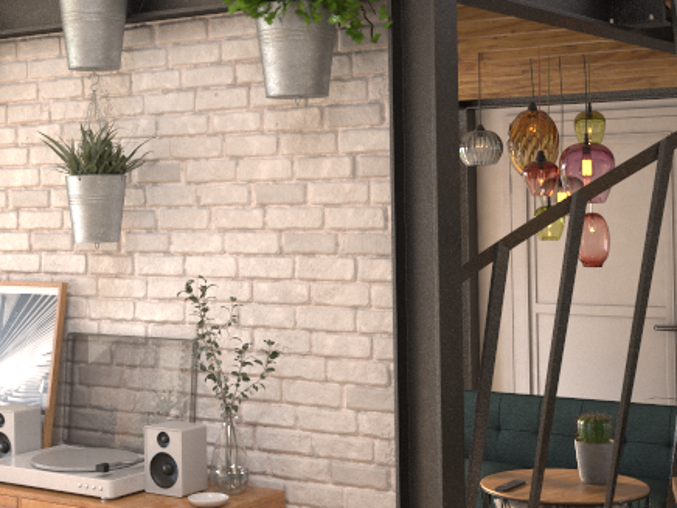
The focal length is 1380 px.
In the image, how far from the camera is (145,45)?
4214 mm

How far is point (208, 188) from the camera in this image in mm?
4106

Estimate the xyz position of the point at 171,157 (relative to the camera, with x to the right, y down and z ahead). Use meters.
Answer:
(-0.51, -0.29, 4.18)

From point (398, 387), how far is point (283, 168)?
73cm

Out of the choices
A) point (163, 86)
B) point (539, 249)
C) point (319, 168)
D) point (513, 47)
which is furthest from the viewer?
point (539, 249)

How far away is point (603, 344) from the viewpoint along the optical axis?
334 inches

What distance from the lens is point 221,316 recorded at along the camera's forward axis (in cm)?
410

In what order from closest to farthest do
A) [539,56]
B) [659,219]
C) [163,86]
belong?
1. [659,219]
2. [163,86]
3. [539,56]

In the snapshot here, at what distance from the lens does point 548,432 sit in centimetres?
378

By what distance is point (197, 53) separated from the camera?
4.11 m

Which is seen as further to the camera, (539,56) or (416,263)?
(539,56)

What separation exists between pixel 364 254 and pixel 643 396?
4914mm

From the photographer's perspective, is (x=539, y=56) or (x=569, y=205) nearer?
(x=569, y=205)

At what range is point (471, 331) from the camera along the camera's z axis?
28.9 feet

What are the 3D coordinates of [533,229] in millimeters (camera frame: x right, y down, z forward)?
(519, -69, 3767)

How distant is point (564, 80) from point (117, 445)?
3.72m

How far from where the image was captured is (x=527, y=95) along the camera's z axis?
8.11m

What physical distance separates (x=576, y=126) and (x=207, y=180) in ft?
7.60

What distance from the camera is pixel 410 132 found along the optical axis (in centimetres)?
370

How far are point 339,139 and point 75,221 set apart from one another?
0.84 meters

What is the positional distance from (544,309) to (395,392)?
5.08m

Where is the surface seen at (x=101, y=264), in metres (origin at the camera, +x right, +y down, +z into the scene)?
(-0.75, 0.04, 4.34)

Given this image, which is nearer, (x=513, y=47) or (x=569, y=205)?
(x=569, y=205)
